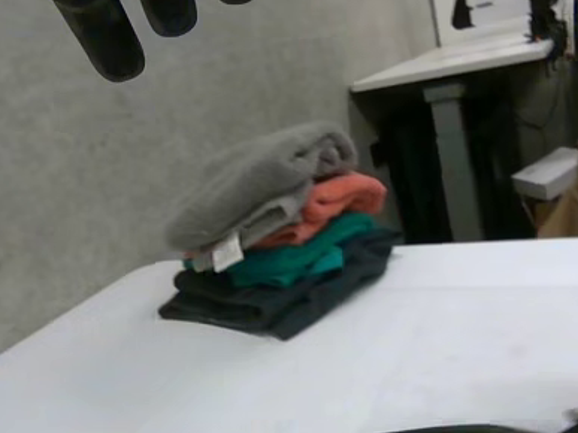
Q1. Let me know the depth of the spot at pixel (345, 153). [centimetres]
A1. ~67.6 cm

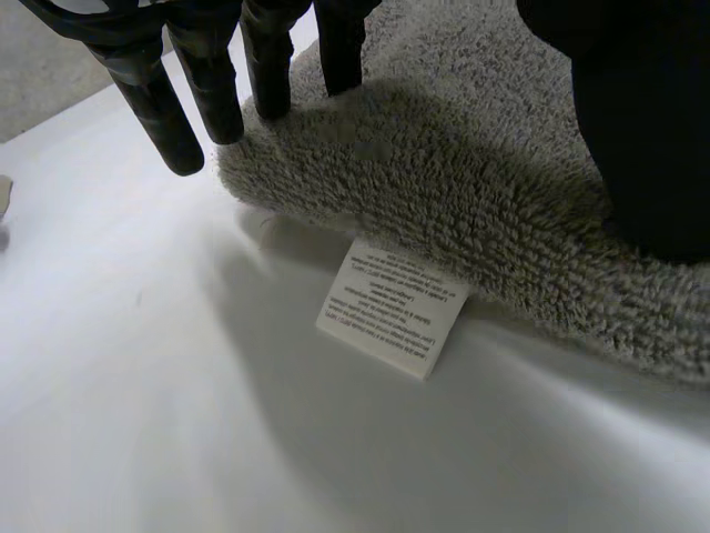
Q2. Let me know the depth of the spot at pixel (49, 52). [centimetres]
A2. ~53.9 cm

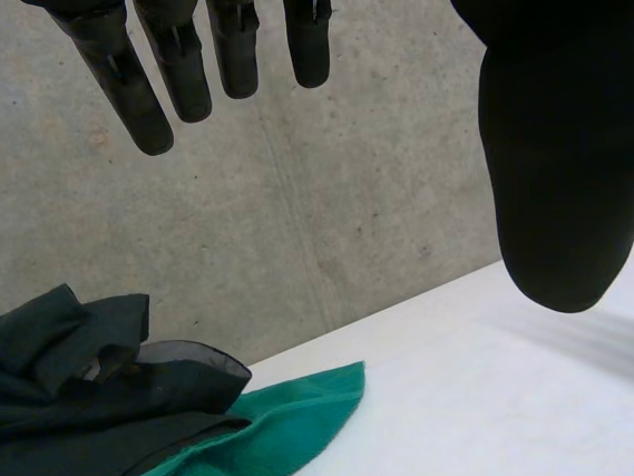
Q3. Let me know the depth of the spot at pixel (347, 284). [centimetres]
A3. ~76.8 cm

